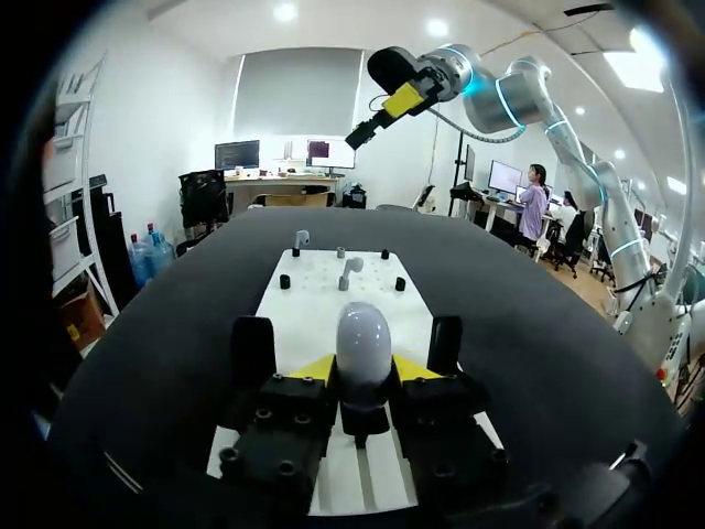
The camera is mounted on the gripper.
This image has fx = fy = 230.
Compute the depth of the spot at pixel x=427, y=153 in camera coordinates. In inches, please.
Approx. 104.4 inches
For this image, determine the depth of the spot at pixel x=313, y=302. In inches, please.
Approx. 8.4 inches
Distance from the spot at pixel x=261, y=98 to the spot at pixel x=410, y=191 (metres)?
Approx. 2.307 metres
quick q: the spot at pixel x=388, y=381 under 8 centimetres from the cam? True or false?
False
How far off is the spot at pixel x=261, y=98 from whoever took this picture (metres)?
Approx. 2.113 metres
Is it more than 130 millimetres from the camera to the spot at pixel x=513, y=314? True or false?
True
